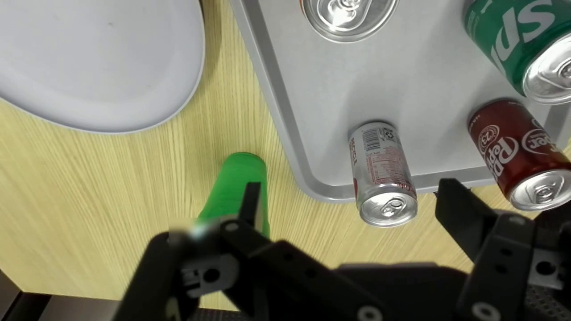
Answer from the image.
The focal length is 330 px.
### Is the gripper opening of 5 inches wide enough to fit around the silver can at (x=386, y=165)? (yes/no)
yes

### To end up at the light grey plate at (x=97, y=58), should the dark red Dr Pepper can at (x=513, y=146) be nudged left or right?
left

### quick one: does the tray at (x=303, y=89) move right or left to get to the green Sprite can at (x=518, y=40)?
right

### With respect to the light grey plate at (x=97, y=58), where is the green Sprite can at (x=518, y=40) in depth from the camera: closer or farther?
closer

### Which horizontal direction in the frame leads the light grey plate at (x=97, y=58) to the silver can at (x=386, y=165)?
right

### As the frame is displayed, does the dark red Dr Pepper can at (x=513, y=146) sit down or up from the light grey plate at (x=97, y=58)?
down

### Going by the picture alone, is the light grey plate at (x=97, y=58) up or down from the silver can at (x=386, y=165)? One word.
up

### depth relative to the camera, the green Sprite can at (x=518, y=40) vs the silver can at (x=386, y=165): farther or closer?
closer

